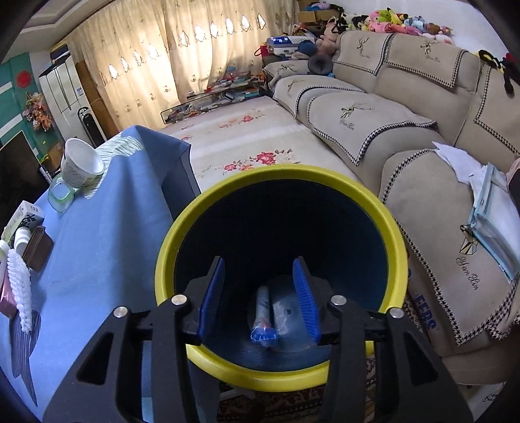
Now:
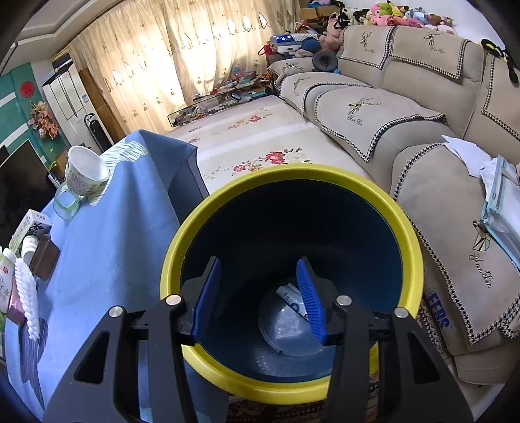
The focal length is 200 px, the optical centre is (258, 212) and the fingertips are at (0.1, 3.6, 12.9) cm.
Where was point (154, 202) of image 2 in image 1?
[149, 197]
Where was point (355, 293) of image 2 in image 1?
[344, 292]
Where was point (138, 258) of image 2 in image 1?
[133, 251]
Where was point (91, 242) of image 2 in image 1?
[86, 234]
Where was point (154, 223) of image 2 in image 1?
[149, 217]
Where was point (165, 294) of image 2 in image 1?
[161, 288]
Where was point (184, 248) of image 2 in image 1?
[178, 243]
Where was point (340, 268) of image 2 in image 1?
[328, 267]
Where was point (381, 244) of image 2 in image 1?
[368, 245]
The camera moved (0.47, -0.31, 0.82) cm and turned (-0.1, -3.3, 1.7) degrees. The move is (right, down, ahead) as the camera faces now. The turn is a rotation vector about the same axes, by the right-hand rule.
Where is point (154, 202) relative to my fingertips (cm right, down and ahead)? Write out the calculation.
Same point in image 1: (149, 197)
Lens distortion: too large to triangulate
Depth ≈ 25.5 cm
Right of the camera ≈ -14.6 cm
Down from the camera ≈ -1.5 cm
From the fingertips = (right, down, depth) − fingertips = (-14.6, -1.5, 25.5) − (0.1, 3.6, 12.9) = (-14.7, -5.1, 12.6) cm
Between the fingers? no
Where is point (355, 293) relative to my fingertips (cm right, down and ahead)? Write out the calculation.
Same point in image 1: (344, 292)
Lens distortion: too large to triangulate
Depth ≈ 20.9 cm
Right of the camera ≈ 11.8 cm
Down from the camera ≈ 9.7 cm
From the fingertips = (right, down, depth) − fingertips = (11.8, 9.7, 20.9) − (0.1, 3.6, 12.9) = (11.7, 6.1, 8.0) cm
Between the fingers? no
